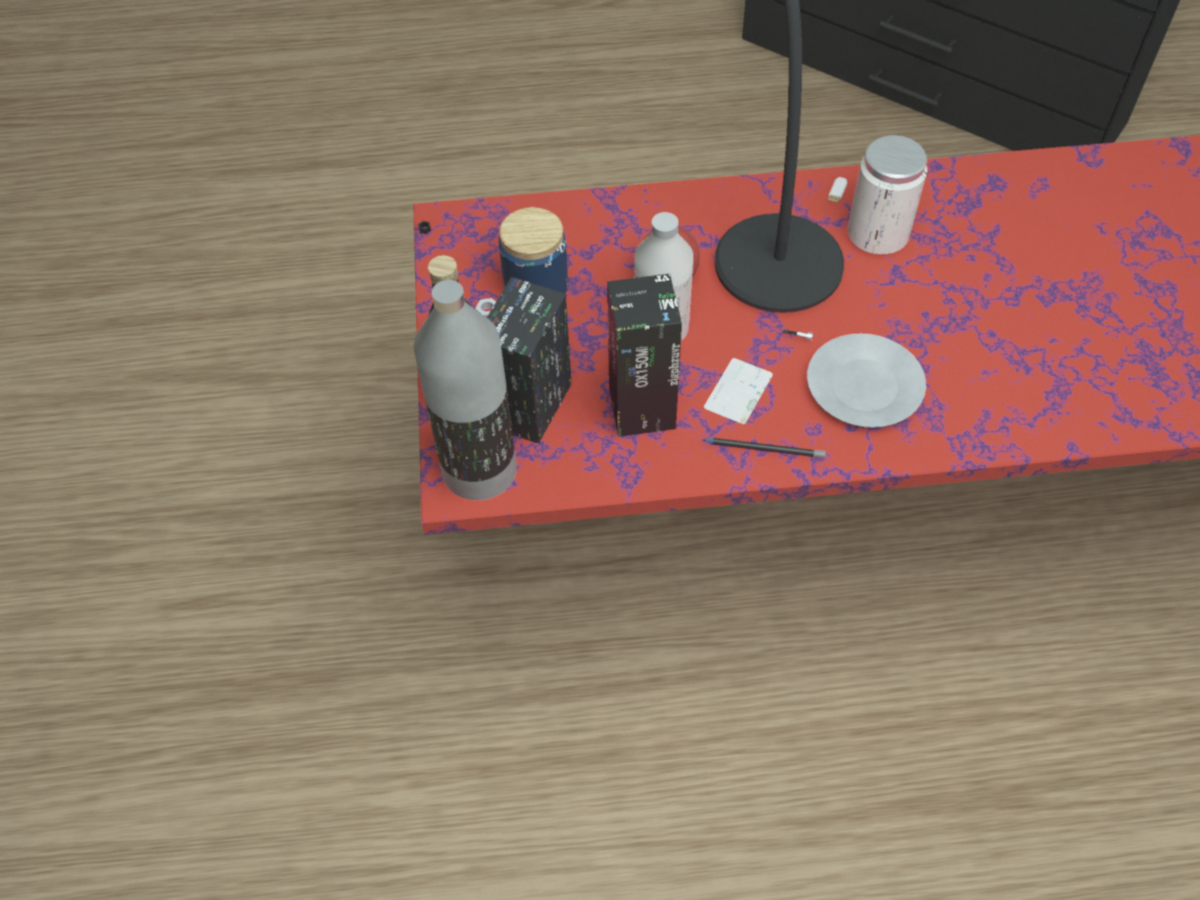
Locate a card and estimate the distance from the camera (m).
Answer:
[738, 391], 1.501 m

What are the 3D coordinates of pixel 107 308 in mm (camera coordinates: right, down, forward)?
(-971, -279, 2427)

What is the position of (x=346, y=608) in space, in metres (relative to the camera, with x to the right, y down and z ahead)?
(-0.421, 0.263, 2.046)

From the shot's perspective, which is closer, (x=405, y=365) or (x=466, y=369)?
(x=466, y=369)

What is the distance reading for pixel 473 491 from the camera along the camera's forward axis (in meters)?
1.40

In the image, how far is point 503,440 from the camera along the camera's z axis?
135.5 cm

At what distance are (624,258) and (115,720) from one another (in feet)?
3.59

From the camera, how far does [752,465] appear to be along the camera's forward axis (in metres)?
1.44

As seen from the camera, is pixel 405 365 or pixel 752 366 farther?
pixel 405 365

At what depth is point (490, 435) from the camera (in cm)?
132.6

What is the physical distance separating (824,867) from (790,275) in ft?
2.83

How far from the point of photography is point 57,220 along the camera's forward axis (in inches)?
101.02

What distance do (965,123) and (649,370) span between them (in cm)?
159.2

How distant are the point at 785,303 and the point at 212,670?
1.10 metres

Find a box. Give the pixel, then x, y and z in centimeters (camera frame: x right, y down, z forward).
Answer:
(643,353), at (4.7, -10.5, 134.2)

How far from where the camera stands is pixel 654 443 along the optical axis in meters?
1.46

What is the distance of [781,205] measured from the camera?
1.52m

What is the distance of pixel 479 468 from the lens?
1366mm

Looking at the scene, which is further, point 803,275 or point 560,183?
point 560,183
